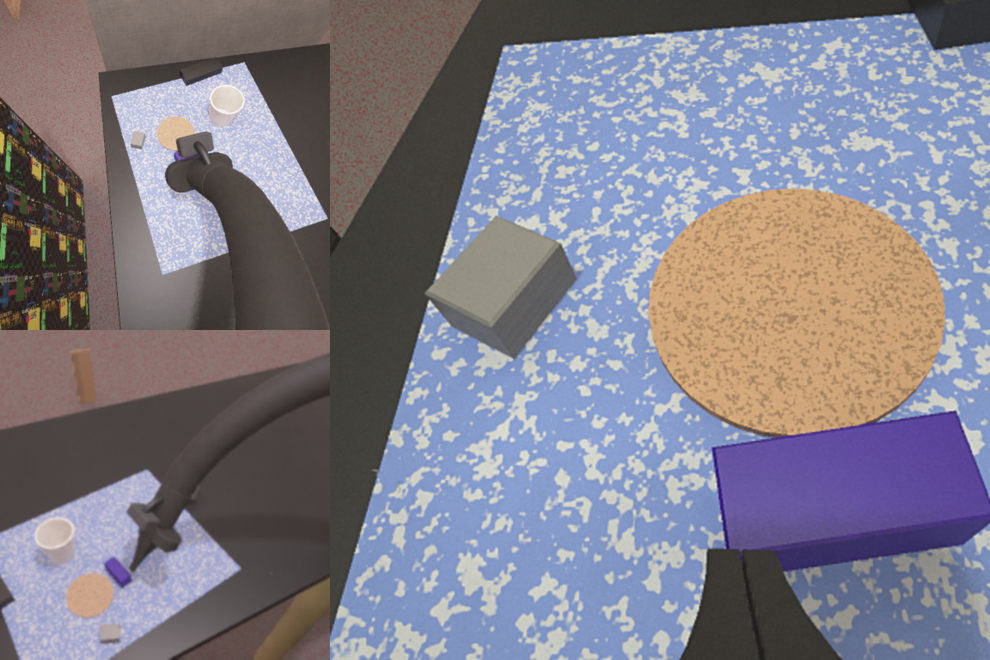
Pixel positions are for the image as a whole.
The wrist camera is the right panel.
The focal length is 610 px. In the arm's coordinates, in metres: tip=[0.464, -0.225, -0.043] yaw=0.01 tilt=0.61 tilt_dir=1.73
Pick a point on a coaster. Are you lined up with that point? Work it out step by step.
Coaster: pixel (797, 313)
Going straight down, the gripper lands at: (745, 588)
Offset right in the image ≈ 0.018 m
Offset up in the image ≈ 0.084 m
Image right, in the arm's axes = (cos(yaw), sin(yaw)) = (cos(0.01), sin(0.01)) = (1.000, 0.010)
Image up, in the arm's axes = (-sin(yaw), cos(yaw)) = (-0.010, 1.000)
Move = offset right · image right + offset up · image up = 0.018 · (1.000, 0.010) + 0.084 · (-0.010, 1.000) = (0.017, 0.084) m
Goal = tip + move = (0.464, -0.225) + (0.017, 0.084) = (0.481, -0.141) m
Distance to move = √(0.017² + 0.084²) = 0.086 m
Lined up (within 0.02 m)? 0.086 ≥ 0.02, so no
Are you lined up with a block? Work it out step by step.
Block: pixel (853, 492)
Going straight down, the gripper lands at: (745, 588)
Offset right in the image ≈ 0.026 m
Offset up in the image ≈ 0.017 m
Image right, in the arm's axes = (cos(yaw), sin(yaw)) = (cos(0.01), sin(0.01)) = (1.000, 0.010)
Image up, in the arm's axes = (-sin(yaw), cos(yaw)) = (-0.010, 1.000)
Move = offset right · image right + offset up · image up = 0.026 · (1.000, 0.010) + 0.017 · (-0.010, 1.000) = (0.026, 0.017) m
Goal = tip + move = (0.464, -0.225) + (0.026, 0.017) = (0.490, -0.208) m
Distance to move = √(0.026² + 0.017²) = 0.031 m
Lined up (within 0.02 m)? 0.031 ≥ 0.02, so no
